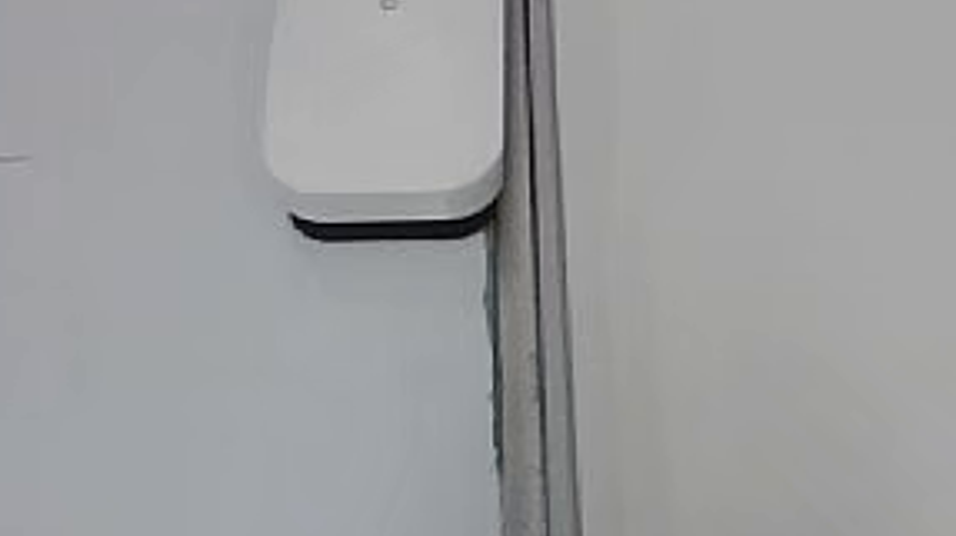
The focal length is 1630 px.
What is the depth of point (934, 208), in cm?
40.0
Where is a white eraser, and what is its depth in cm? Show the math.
Position in the image: (388, 21)
Endpoints: (276, 45), (505, 49)
Size in pixels = √((505 − 276)² + (49 − 45)²) = 229 px
True size ≈ 5.8 cm
Distance = focal length × true size / size in pixels = 1630 × 5.8 / 229 = 41.3 cm
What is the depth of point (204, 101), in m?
0.425
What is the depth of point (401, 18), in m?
0.423
